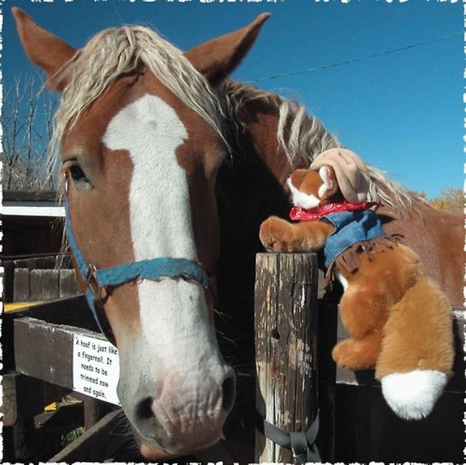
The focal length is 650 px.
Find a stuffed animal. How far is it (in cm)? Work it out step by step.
Position in the image: (369, 284)
Edges: (309, 168), (433, 404)
Size in pixels = sqrt((433 - 309)^2 + (404 - 168)^2) = 267 px
Real size ≈ 38.5 cm
Distance from the camera = focal length * real size / size in pixels = 650 * 38.5 / 267 = 93.7 cm
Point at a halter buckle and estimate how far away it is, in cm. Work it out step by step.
Position in the image: (94, 282)
Edges: (88, 264), (99, 301)
Size in pixels = sqrt((99 - 88)^2 + (301 - 264)^2) = 39 px
Real size ≈ 6.2 cm
Distance from the camera = focal length * real size / size in pixels = 650 * 6.2 / 39 = 103.3 cm
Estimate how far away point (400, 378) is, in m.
0.88
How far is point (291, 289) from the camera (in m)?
0.92
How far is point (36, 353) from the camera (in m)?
1.26
